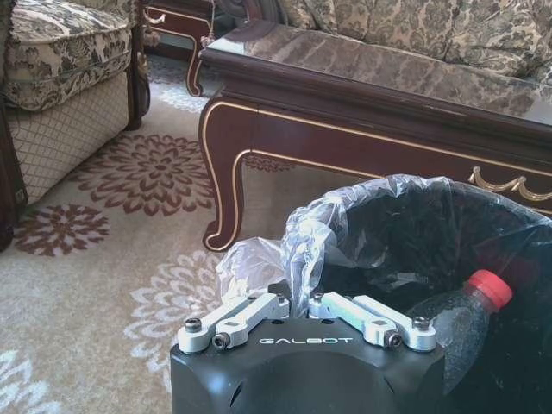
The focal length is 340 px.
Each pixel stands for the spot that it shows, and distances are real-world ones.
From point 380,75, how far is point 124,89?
90.9 cm

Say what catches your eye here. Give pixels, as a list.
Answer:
- crinkly liner (259,264)
- red cap (489,288)

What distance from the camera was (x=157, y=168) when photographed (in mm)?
1165

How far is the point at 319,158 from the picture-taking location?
72.7cm

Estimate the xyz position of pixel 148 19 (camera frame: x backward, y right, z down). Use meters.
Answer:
(-1.639, -0.624, -0.941)

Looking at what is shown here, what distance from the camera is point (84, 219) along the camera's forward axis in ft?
2.907

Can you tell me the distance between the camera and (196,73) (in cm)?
180.5

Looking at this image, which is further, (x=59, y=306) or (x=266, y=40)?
(x=266, y=40)

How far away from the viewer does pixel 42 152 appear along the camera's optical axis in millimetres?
820

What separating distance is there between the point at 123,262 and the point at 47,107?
1.285ft

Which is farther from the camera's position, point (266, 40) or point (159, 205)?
point (159, 205)

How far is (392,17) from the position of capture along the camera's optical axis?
6.575ft

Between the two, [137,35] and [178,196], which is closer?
[178,196]

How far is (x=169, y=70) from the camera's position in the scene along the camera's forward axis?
86.19 inches

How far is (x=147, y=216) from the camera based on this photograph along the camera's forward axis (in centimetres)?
95.1

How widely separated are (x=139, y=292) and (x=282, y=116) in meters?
0.484

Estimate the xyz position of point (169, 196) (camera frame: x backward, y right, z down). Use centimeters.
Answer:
(-105.3, -33.3, -5.0)

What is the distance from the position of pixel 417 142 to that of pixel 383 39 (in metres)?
1.668
